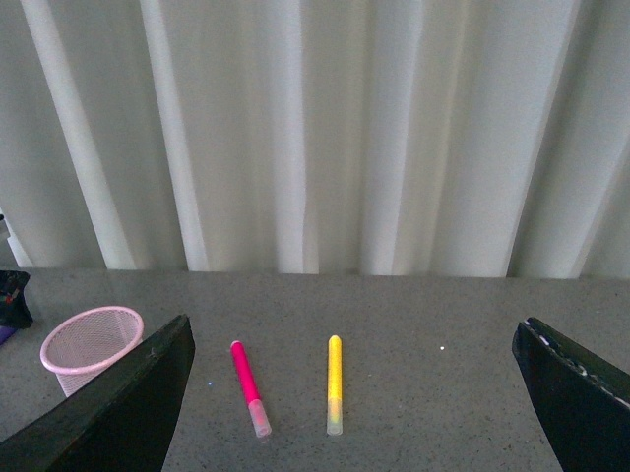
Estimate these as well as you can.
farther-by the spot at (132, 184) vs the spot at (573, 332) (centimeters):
9.0
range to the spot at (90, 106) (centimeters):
52.6
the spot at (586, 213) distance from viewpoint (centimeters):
57.6
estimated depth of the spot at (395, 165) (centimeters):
56.2
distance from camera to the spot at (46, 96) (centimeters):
57.1
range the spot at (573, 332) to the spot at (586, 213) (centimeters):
18.2
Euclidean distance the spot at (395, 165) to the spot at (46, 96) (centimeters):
52.0
